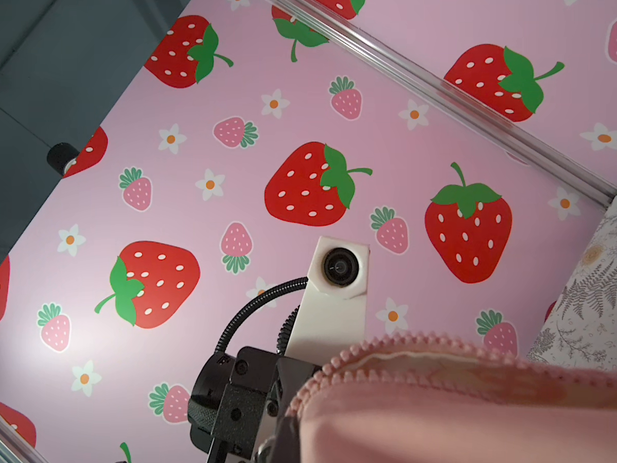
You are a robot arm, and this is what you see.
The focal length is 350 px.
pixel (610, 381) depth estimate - 9.6 cm
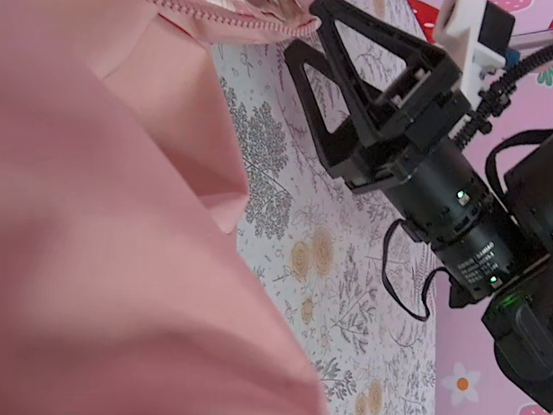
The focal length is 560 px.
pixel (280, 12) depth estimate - 36.2 cm
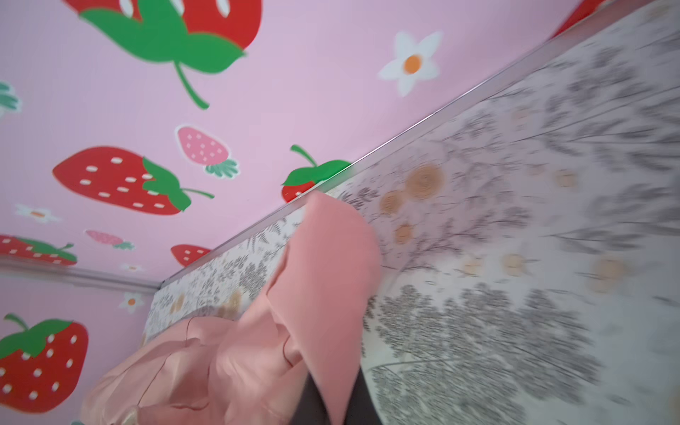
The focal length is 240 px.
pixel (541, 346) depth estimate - 15.1 cm
